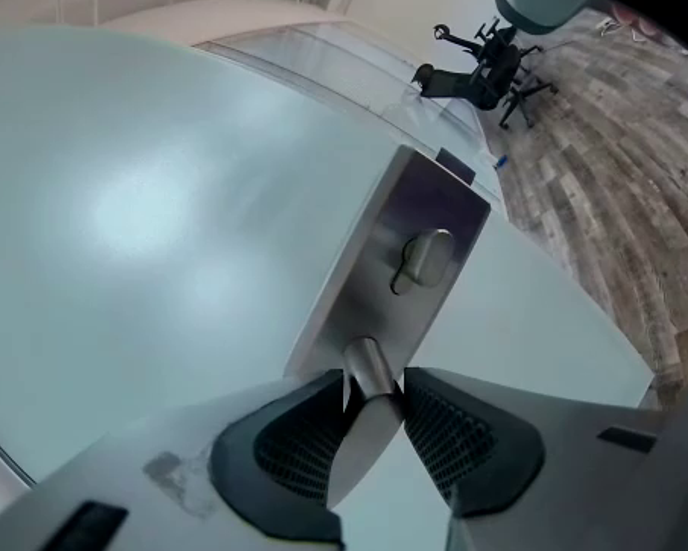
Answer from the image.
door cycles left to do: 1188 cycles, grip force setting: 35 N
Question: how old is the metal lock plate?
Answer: Can't tell from the photo

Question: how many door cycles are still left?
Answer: There are 1188 cycles left to do.

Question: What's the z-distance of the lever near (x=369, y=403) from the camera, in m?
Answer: 0.100 meters

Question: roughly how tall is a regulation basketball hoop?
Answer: The rim is about 3.05 m (10 ft) above the floor.

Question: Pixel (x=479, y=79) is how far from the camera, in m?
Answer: 1.289 meters

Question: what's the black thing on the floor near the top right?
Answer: It's a black office chair with a wheeled base.

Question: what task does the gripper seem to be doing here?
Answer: Operating a door handle

